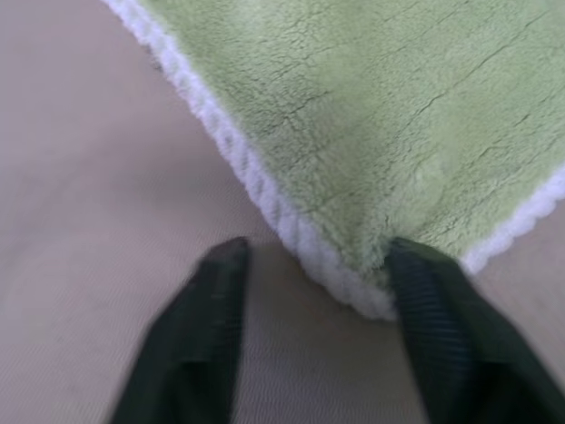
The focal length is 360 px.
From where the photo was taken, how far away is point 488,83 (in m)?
0.116

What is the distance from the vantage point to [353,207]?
95mm

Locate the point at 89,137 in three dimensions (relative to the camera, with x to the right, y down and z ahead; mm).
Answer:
(-61, -23, 112)

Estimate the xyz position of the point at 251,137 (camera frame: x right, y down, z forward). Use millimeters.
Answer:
(-9, -21, 103)

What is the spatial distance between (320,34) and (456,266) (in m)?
0.082

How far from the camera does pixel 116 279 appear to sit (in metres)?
0.099

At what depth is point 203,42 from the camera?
111 mm

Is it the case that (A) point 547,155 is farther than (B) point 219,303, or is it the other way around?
(A) point 547,155

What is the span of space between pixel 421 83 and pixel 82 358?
125mm

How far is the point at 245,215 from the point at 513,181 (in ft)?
0.257

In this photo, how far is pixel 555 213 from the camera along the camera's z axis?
10.4 centimetres

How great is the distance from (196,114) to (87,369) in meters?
0.077

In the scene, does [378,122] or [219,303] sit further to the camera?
[378,122]

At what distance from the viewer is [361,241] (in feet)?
0.304

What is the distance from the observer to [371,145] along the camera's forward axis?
10.2 centimetres

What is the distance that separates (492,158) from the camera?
4.15 inches

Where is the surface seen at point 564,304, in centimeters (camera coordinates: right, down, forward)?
(7.7, 2.5, 9.6)

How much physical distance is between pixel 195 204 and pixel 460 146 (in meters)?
0.080

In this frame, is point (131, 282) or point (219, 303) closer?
point (219, 303)

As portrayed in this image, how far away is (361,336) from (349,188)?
3.8 cm

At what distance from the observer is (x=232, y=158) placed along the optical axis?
10.5 centimetres
